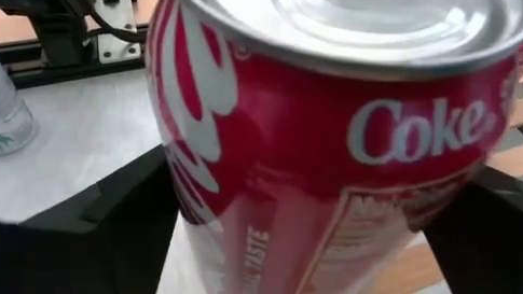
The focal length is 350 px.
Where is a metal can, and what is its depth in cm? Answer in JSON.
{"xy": [347, 16], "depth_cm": 6.0}
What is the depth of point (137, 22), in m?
0.505
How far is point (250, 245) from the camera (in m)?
0.075
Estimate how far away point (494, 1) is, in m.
0.064
